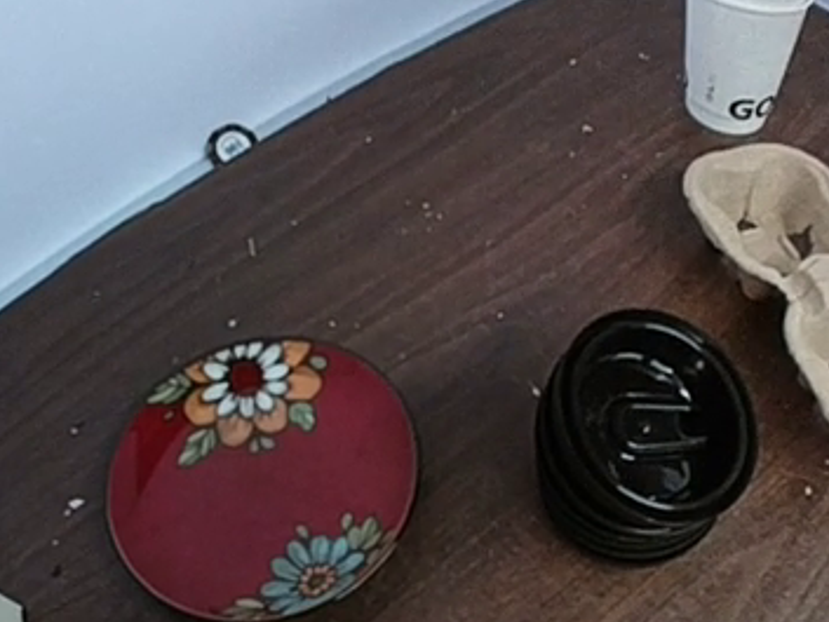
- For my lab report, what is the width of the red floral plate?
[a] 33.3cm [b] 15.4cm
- [b]
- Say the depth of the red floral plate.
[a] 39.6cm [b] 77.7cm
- [a]
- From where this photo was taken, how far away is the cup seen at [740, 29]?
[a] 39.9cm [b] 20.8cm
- [a]
